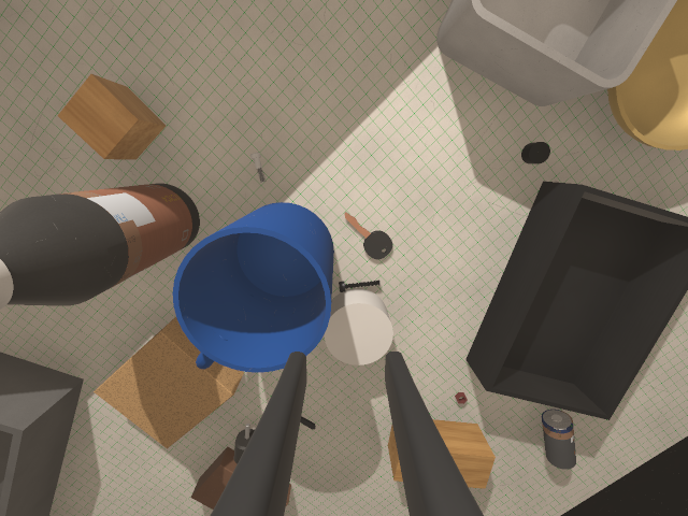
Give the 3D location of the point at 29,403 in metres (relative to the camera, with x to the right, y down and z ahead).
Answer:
(-0.263, 0.122, 0.275)

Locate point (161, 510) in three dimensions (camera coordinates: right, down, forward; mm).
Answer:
(-201, 278, 363)

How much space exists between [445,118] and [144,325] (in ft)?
1.034

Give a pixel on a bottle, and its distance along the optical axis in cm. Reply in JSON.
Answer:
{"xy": [88, 241], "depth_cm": 15.8}

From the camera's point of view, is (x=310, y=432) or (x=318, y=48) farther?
(x=310, y=432)

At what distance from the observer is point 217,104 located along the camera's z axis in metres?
0.251

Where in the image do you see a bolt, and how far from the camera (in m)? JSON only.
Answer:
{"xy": [353, 285], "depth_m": 0.287}

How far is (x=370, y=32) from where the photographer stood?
24.0cm

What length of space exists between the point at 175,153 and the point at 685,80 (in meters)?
0.394

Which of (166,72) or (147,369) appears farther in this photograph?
(147,369)

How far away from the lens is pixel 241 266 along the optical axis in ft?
0.928

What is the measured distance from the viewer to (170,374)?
27.7 cm

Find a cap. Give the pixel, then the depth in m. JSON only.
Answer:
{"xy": [535, 153], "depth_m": 0.254}

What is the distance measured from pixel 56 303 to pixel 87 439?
267 mm

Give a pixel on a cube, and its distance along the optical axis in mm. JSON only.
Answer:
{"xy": [111, 119], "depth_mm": 219}

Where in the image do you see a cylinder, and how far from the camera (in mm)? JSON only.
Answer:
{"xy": [358, 327], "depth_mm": 269}

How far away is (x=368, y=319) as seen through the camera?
0.267m

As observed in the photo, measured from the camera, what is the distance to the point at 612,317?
300 mm

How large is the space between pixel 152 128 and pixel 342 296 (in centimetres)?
19.5

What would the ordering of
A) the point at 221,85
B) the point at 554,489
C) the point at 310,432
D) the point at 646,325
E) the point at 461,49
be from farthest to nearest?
the point at 554,489, the point at 310,432, the point at 646,325, the point at 221,85, the point at 461,49

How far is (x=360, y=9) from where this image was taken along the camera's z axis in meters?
0.236

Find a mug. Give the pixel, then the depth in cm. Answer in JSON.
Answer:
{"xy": [257, 289], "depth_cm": 28.5}

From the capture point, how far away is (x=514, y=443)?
345 mm
